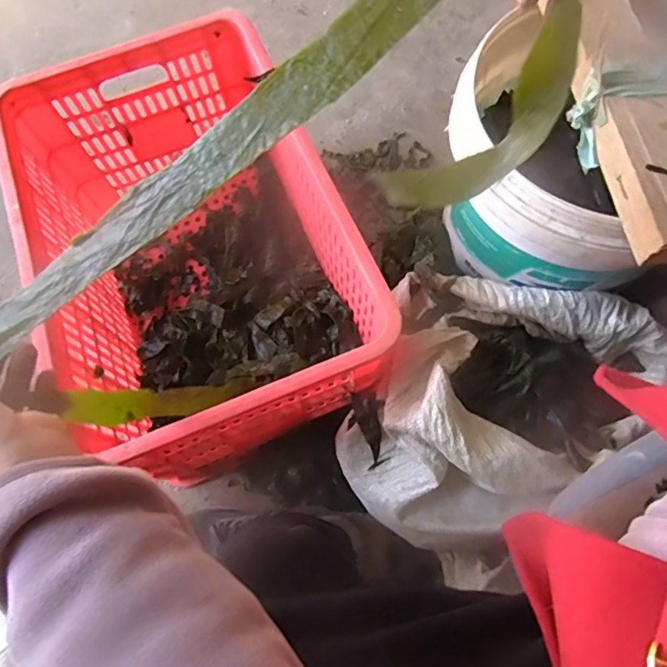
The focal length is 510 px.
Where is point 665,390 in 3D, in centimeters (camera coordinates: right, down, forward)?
(22.1, 3.7, 34.5)

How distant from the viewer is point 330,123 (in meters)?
0.944

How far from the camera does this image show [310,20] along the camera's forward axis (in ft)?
3.525

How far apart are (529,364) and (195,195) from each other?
434mm

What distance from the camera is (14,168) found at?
608 millimetres

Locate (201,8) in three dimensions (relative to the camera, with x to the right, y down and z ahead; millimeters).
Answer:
(-304, -747, 1131)

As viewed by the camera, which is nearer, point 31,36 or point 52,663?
point 52,663

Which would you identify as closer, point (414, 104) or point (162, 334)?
point (162, 334)

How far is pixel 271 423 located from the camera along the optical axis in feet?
2.040

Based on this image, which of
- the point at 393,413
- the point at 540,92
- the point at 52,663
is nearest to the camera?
the point at 52,663

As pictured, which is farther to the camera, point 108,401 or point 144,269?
point 144,269

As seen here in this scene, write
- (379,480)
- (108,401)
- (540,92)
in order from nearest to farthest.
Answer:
(540,92), (108,401), (379,480)

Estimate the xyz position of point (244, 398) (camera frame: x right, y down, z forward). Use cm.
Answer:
(-8.7, 6.3, 50.2)

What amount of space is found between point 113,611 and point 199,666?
0.136 feet

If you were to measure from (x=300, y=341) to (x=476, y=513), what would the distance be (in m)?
0.305

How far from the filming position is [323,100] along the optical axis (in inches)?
8.94

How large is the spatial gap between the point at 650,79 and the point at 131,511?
53.1 cm

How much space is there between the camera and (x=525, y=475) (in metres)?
0.509

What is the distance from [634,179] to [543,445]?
0.921 ft

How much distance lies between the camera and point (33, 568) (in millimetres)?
228

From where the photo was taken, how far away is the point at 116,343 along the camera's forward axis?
70.7cm

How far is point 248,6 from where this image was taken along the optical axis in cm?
112.0
